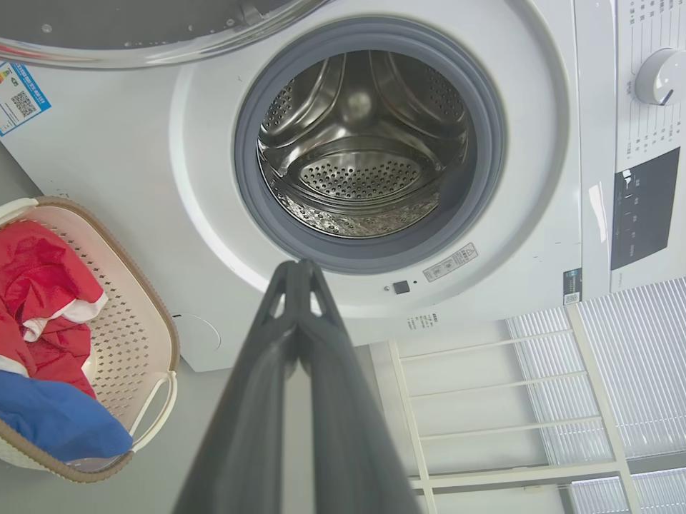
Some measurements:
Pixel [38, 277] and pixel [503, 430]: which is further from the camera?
Pixel [503, 430] is deeper.
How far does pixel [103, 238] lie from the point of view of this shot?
43.3 centimetres.
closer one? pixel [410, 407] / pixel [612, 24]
Pixel [612, 24] is the nearer one.
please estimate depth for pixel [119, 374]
Depth: 49.4 centimetres.
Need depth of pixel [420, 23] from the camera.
37.0 centimetres from the camera.
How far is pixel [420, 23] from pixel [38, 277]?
Around 53.3 centimetres, point to point.
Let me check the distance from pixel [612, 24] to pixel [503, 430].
I'd say 200.5 centimetres.
